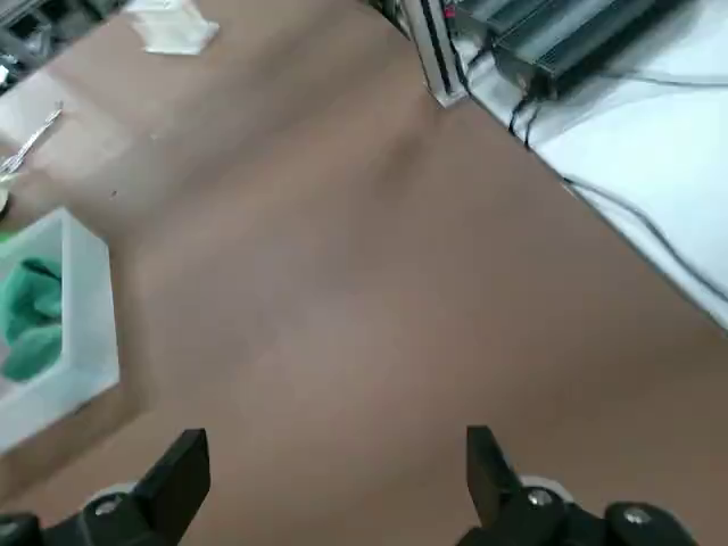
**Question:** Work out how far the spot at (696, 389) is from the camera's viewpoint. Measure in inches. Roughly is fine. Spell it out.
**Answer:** fifteen inches

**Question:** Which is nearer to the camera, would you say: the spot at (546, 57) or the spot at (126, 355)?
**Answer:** the spot at (546, 57)

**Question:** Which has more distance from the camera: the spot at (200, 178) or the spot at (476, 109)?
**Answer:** the spot at (200, 178)

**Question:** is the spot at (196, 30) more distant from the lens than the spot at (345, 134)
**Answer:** yes

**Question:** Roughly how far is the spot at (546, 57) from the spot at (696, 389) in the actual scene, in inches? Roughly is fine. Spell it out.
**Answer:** sixteen inches

